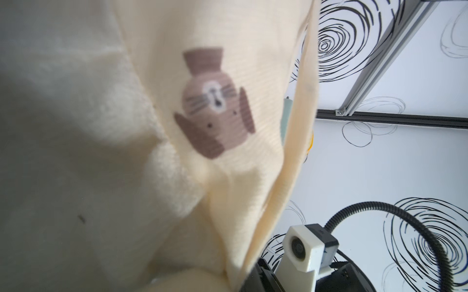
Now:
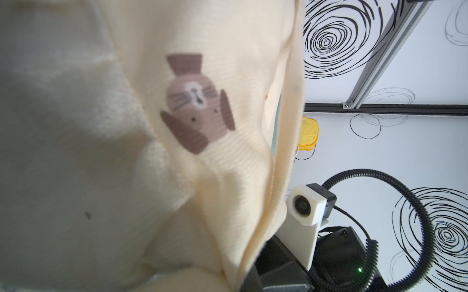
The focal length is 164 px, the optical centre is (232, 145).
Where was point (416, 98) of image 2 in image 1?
[406, 108]
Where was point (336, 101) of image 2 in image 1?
[329, 108]
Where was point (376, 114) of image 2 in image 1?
[368, 122]
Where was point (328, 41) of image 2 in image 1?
[326, 45]
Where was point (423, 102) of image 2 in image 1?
[412, 112]
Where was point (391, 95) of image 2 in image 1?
[383, 104]
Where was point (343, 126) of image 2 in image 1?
[335, 133]
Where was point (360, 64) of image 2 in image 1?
[355, 70]
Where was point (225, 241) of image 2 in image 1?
moved
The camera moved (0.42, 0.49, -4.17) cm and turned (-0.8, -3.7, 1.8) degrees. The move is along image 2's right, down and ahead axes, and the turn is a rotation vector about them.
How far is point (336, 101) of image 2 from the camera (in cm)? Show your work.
In image 1: (329, 108)
Lens distortion: small
Corrected for the turn = (329, 108) rotated by (0.8, 3.7, -1.8) degrees = (343, 101)
Shift in x = 343 - 336 = 7 px, too small to triangulate
Depth ≈ 76.2 cm
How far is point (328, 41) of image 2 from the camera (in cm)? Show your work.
In image 1: (326, 45)
Lens distortion: small, but non-square pixels can throw off triangulation
Depth ≈ 52.1 cm
